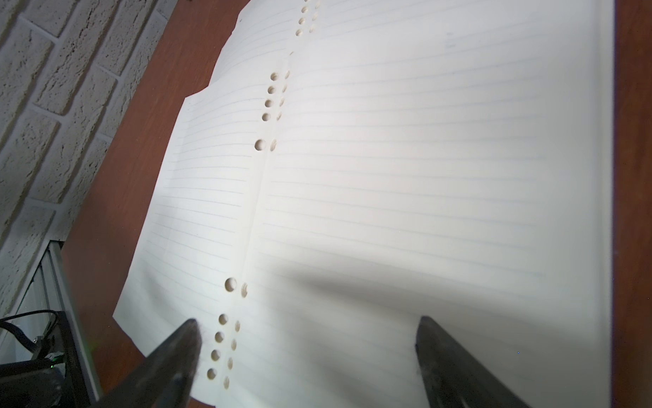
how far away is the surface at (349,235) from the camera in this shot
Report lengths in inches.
4.8
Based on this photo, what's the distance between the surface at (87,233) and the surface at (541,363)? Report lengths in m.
0.499
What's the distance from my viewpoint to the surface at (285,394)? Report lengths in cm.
12.3
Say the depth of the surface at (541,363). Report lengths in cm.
8.6
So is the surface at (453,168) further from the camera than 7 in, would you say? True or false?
false
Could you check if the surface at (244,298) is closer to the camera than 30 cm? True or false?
true
